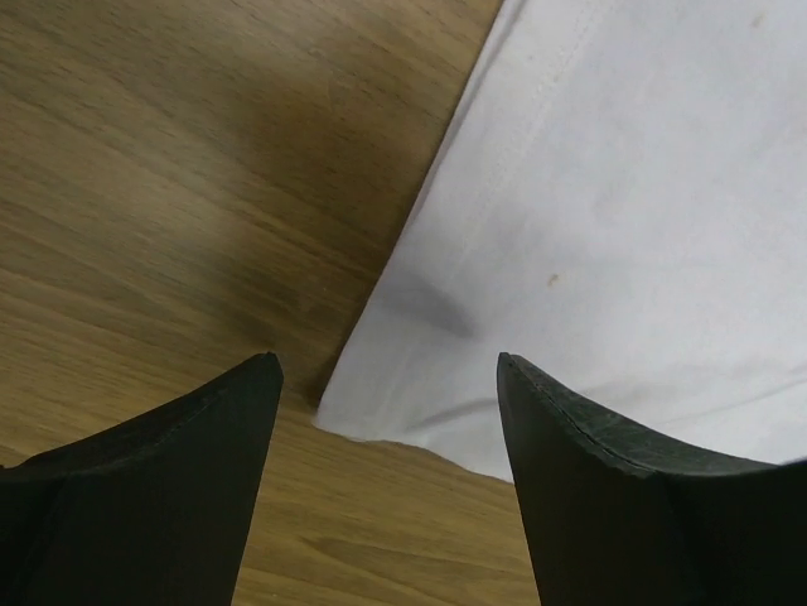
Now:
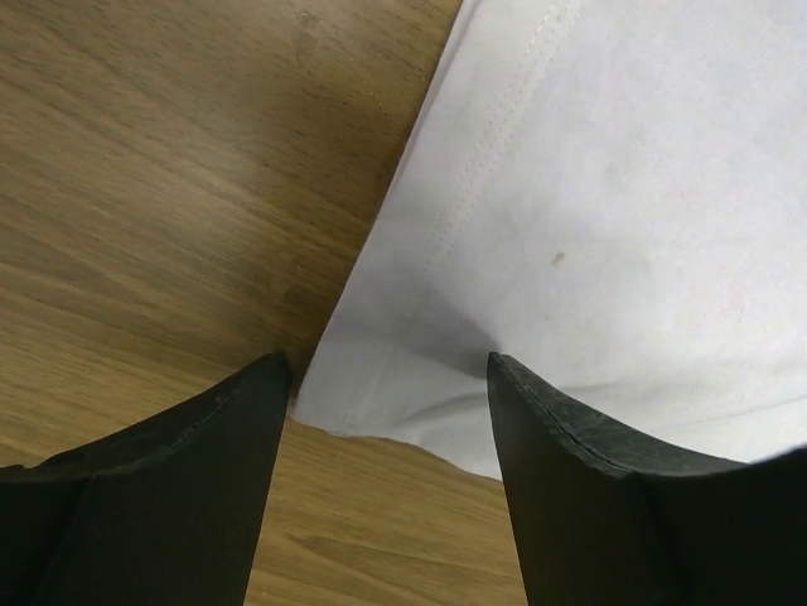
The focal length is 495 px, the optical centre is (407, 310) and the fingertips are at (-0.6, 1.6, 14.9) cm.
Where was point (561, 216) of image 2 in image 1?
[556, 244]
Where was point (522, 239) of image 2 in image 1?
[522, 263]
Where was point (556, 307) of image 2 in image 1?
[551, 322]
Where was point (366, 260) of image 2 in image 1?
[385, 280]
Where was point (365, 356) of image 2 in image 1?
[382, 367]
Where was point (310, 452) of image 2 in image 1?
[326, 458]
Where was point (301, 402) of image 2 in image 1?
[323, 409]
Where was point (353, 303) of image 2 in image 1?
[372, 319]
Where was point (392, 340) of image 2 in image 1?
[407, 352]
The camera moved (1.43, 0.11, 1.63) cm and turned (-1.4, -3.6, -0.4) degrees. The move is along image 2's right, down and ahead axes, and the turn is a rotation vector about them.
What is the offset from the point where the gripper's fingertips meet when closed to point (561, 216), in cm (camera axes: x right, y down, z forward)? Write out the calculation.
Same point in image 1: (556, 244)
Lens distortion: small
With the camera's turn undone = (556, 244) rotated by (1.4, 3.6, 0.4) degrees = (592, 231)
Shift in x = 592 − 561 = 31 px
Pixels from centre = 592 − 407 = 185 px
Depth = (focal length × move right − pixels from centre × move ahead) / shift = (495 × 1.43 − 185 × 1.63) / 31 = (707.85 − 301.55) / 31 = 406.3 / 31 = 13.1 cm
Right of the camera = (x − centre x) × depth / focal length = (561 − 407) × 13.1 / 495 = 4.1 cm
Down from the camera = (y − centre y) × depth / focal length = (216 − 310) × 13.1 / 495 = -2.5 cm
Offset = (right, down, depth) − fingertips = (4.1, -2.5, 13.1) − (-0.6, 1.6, 14.9) = (4.7, -4.1, -1.8) cm
Would the fingertips close on that exact spot? no
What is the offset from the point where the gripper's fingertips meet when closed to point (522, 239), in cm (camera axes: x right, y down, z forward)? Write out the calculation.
Same point in image 1: (522, 263)
Lens distortion: small
With the camera's turn undone = (522, 263) rotated by (1.4, 3.6, 0.4) degrees = (556, 251)
Shift in x = 556 − 522 = 34 px
Pixels from centre = 556 − 407 = 149 px
Depth = (focal length × move right − pixels from centre × move ahead) / shift = (495 × 1.43 − 149 × 1.63) / 34 = (707.85 − 242.87) / 34 = 464.98 / 34 = 13.7 cm
Right of the camera = (x − centre x) × depth / focal length = (522 − 407) × 13.7 / 495 = 3.2 cm
Down from the camera = (y − centre y) × depth / focal length = (239 − 310) × 13.7 / 495 = -2.0 cm
Offset = (right, down, depth) − fingertips = (3.2, -2.0, 13.7) − (-0.6, 1.6, 14.9) = (3.8, -3.6, -1.2) cm
Would the fingertips close on that exact spot? no
